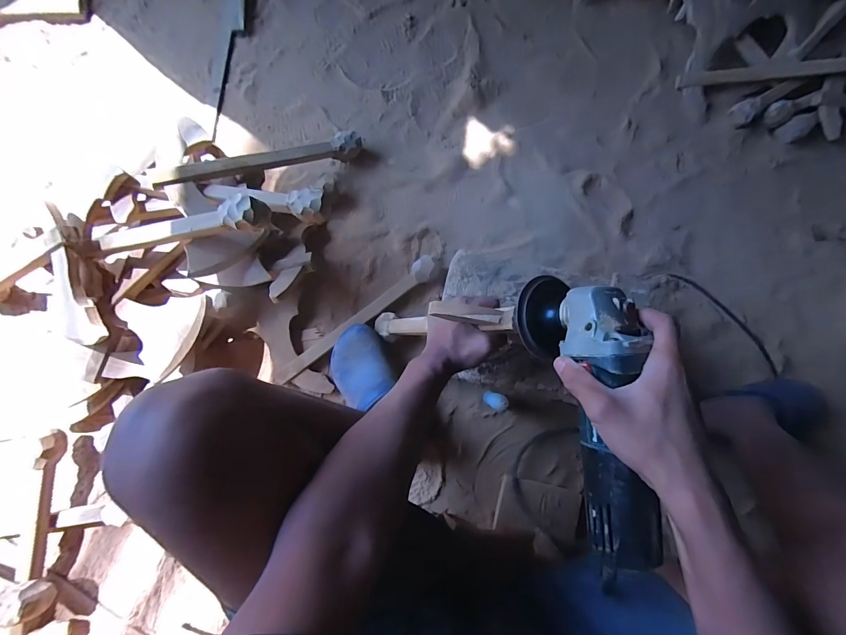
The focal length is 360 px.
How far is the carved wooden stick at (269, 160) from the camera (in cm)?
66.4
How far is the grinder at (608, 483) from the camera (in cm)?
34.0
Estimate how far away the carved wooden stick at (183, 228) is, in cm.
57.7
